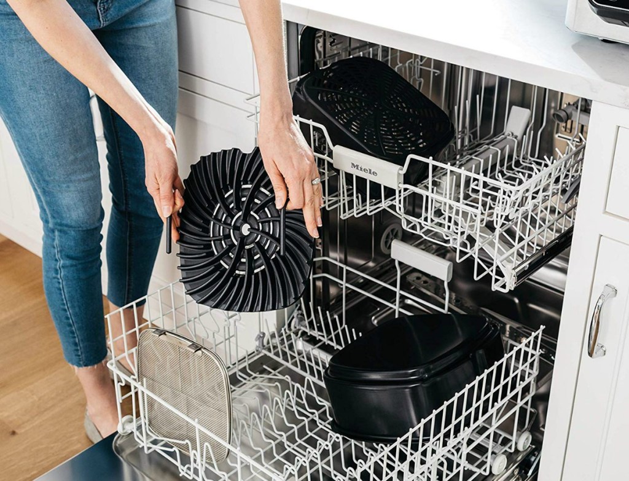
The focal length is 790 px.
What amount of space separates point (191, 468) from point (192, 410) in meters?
0.09

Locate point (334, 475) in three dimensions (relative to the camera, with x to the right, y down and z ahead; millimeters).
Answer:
(29, 346, 1167)

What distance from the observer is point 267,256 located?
1.26 metres

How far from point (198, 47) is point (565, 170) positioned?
774mm

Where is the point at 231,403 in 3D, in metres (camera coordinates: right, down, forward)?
(-0.13, 0.26, 1.25)

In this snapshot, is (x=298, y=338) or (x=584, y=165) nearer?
(x=584, y=165)

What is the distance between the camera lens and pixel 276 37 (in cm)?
120

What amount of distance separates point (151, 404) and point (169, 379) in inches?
2.3

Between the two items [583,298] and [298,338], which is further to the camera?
[298,338]

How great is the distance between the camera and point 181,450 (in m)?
1.25

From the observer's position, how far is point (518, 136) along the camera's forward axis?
4.69ft

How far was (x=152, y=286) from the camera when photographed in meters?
1.99

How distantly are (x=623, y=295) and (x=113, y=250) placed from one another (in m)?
1.06

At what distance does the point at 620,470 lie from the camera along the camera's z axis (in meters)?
1.14

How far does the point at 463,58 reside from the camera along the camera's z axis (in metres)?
1.10

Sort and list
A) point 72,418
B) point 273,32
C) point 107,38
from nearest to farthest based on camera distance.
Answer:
point 273,32 < point 107,38 < point 72,418

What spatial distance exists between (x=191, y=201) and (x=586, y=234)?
603mm

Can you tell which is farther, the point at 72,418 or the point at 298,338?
the point at 72,418

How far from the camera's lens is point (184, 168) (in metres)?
1.71

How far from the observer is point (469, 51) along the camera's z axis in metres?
1.09

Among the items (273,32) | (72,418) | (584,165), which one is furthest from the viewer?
(72,418)

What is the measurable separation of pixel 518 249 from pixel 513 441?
347 millimetres

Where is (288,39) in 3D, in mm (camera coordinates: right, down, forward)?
(-45, -348, 1371)
